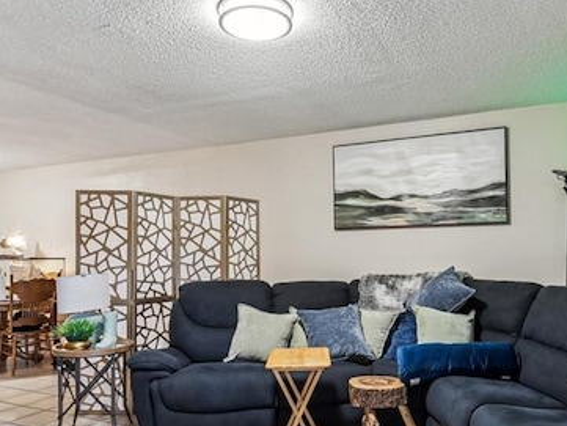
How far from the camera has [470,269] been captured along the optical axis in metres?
4.08

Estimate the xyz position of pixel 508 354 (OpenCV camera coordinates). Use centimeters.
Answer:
(139, 88, 296)

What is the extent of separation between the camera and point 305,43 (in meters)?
2.89

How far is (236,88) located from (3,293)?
13.4ft

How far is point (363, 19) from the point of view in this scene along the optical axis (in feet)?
8.49

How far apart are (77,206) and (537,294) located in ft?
11.1

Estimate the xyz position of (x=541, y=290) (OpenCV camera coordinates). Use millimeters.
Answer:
(1701, 507, 3151)

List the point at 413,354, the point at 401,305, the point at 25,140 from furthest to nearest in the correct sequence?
the point at 25,140 > the point at 401,305 > the point at 413,354

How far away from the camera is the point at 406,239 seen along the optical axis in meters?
4.37

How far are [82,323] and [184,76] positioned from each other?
176 centimetres

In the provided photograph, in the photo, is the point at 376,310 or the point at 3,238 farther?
the point at 3,238

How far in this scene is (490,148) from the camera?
403cm

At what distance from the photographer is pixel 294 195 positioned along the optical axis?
4.95 meters

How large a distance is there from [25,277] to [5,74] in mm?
3711

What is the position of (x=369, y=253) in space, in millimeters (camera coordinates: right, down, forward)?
(796, 376, 4545)

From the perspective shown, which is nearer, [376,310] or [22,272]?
[376,310]

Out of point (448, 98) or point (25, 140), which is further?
point (25, 140)

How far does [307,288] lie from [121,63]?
205 cm

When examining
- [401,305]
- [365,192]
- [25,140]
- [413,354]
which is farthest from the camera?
[25,140]

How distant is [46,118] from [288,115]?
2060 millimetres

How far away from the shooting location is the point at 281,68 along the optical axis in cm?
328

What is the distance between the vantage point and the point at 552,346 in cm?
273

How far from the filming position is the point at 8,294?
19.6ft
